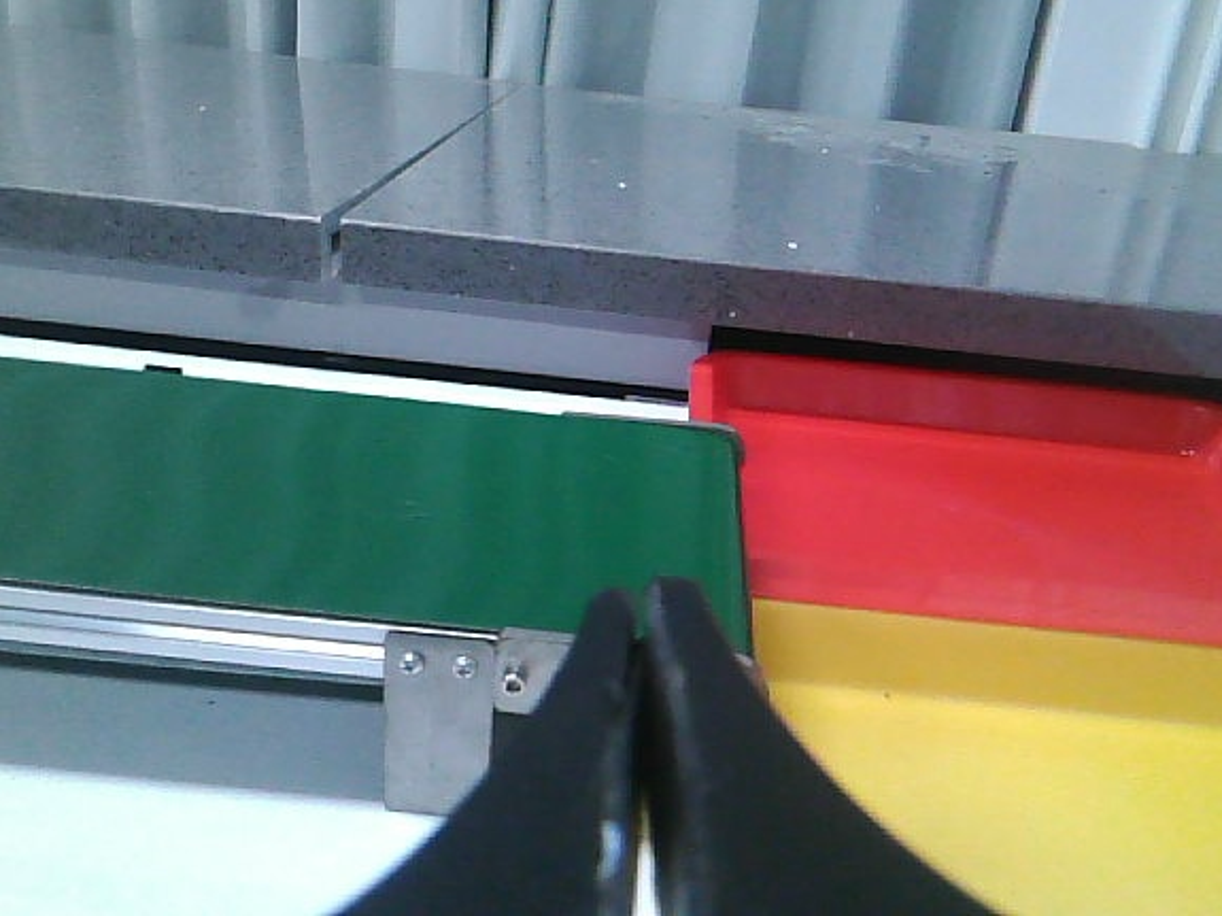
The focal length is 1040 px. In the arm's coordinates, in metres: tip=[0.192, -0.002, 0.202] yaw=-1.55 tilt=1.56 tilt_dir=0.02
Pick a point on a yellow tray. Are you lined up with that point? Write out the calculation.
Yellow tray: pixel (1072, 772)
Going straight down, the gripper lands: below the image
Error right in the image ≈ 0.159 m
Error up in the image ≈ 0.201 m
Image right, in the arm's axes = (cos(yaw), sin(yaw)) = (cos(-1.55), sin(-1.55)) = (0.021, -1.000)
Image up, in the arm's axes = (-sin(yaw), cos(yaw)) = (1.000, 0.021)
Move = error right * image right + error up * image up = 0.159 * (0.021, -1.000) + 0.201 * (1.000, 0.021) = (0.204, -0.155) m
New position = tip + move = (0.192, -0.002) + (0.204, -0.155) = (0.396, -0.157) m
Distance to move = sqrt(0.204^2 + (-0.155)^2) = 0.256 m
Lined up (within 0.02 m)? 0.256 >= 0.02, so no
